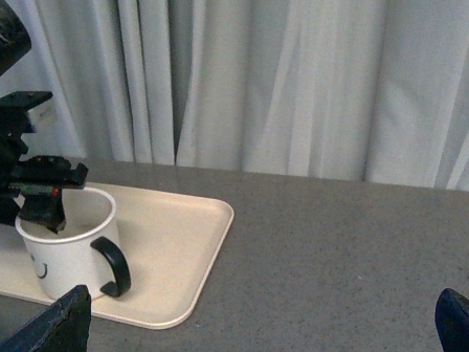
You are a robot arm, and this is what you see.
Rotate the picture 90 degrees clockwise: which edge, top or bottom, is the handle now closer to?
A: bottom B: top
Answer: B
If this picture were projected onto a translucent screen, which side would the mug be on for someone watching from behind it: right or left?
A: right B: left
Answer: A
If the handle is the target, which direction of camera turn would worsen the aim, left or right?
A: right B: left
Answer: A
To put the mug at the image centre by turning the camera, should the camera turn left or right?
A: left B: right
Answer: A
